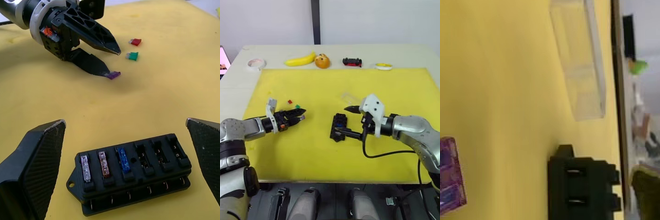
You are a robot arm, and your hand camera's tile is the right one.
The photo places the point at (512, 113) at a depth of 16.9 cm.
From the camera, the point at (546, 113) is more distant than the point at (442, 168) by 12.8 cm.
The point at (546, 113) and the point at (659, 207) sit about 13.8 cm from each other.
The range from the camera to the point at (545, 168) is 21.0 cm.
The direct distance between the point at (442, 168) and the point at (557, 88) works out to 16.9 cm.
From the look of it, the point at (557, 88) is 26.0 cm from the camera.
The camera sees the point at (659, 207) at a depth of 9.1 cm.
